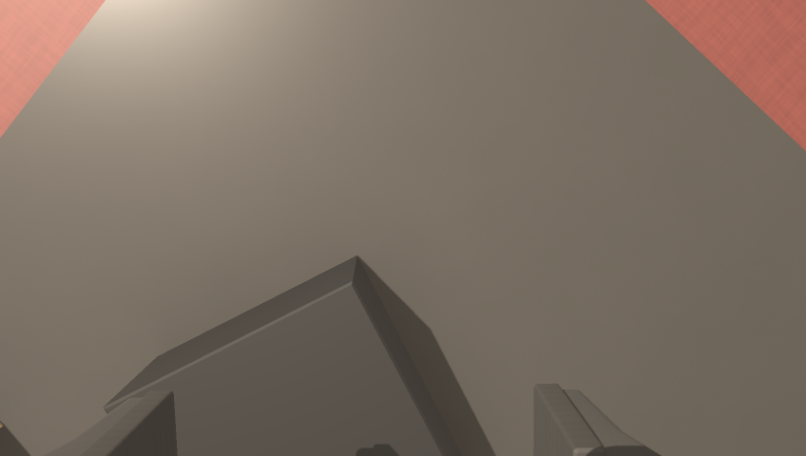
shift to point the jaws at the point at column 166, row 11 (centimeters; positive means left and down) = 8.0, -11.4
wrist cam up-down from the tool axis to the point at column 354, row 230 (centimeters; use signs: + is down) = -3.0
the point at column 704, row 121 height off gripper centerline, wrist view (centimeters; positive means down) = -7.4
the box near column 300, row 379 left-right offset relative to the gripper (centimeters; count left as positive) = 2.4
remaining stroke from the jaw tips to the box near column 300, row 379 (centimeters) = 7.2
the point at column 704, row 121 side-to-side offset relative to the gripper (centimeters; use signs: + is left) = -13.3
end effector advance needed to reach the point at column 354, row 230 (centimeters) = 12.2
